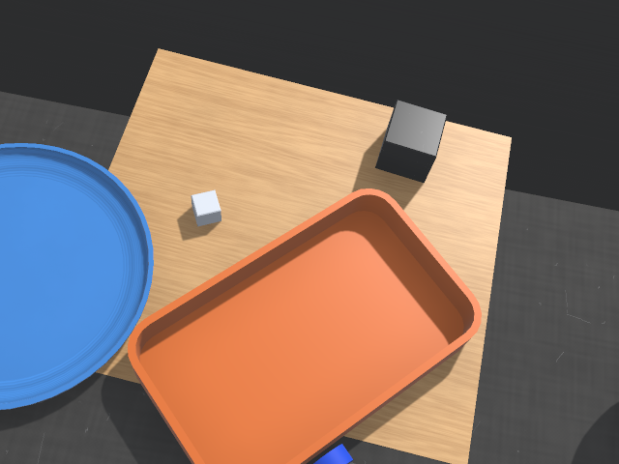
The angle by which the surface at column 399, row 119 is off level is 0°.
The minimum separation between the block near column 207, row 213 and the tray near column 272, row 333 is 1.9 inches.
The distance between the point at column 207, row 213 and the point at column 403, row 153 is 6.7 inches.
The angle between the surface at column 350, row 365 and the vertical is 90°.
